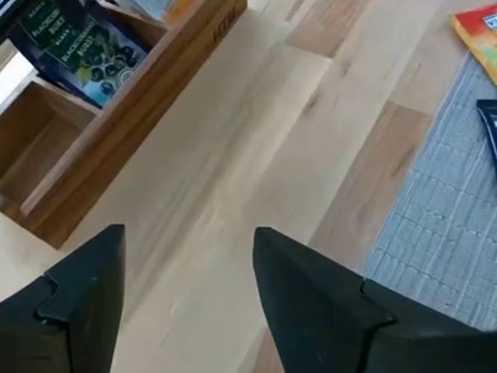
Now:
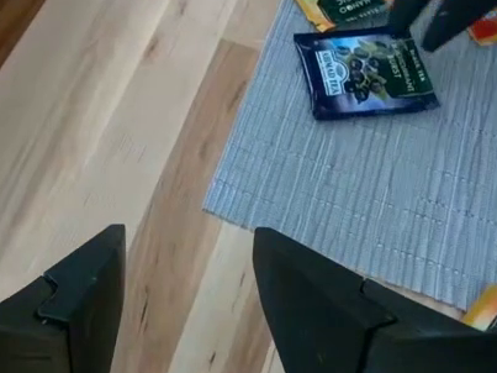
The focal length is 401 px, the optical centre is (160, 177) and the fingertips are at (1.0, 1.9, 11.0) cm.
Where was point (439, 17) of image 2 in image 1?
out of view
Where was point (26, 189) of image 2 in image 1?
[177, 230]
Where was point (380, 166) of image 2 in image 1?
out of view
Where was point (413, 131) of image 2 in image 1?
out of view
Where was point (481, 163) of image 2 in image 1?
out of view
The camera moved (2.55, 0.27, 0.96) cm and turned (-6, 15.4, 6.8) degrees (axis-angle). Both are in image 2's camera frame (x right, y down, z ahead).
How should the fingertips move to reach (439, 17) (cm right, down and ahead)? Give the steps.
Match in image 1: out of view, so can't triangulate
Depth by eye ≈ 23.9 cm
Right of the camera ≈ 16.9 cm
Down from the camera ≈ -9.6 cm
Offset = (right, down, depth) − fingertips = (16.9, -9.6, 23.9) − (1.0, 1.9, 11.0) = (15.9, -11.5, 12.9) cm
Would closing now pinch that exact spot? no
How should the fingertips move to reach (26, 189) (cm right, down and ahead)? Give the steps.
Match in image 1: (177, 230)
Lens distortion: small
Without the rotation = (177, 230) rotated by (6, -15.4, -6.8) degrees = (72, 192)
Disparity in x = 72 − 26 = 46 px
Pixels from centre = 72 − 160 = -88 px
Depth = (focal length × move right − pixels from centre × move ahead) ÷ disparity = (401 × 2.55 − (-88) × 0.96) ÷ 46 = (1022.55 − (-84.48)) ÷ 46 = 1107.03 ÷ 46 = 24.1 cm
Right of the camera = (x − centre x) × depth ÷ focal length = (26 − 160) × 24.1 ÷ 401 = -8.1 cm
Down from the camera = (y − centre y) × depth ÷ focal length = (189 − 177) × 24.1 ÷ 401 = 0.7 cm
Offset = (right, down, depth) − fingertips = (-8.1, 0.7, 24.1) − (1.0, 1.9, 11.0) = (-9.1, -1.2, 13.1) cm
Would closing now pinch that exact spot? no
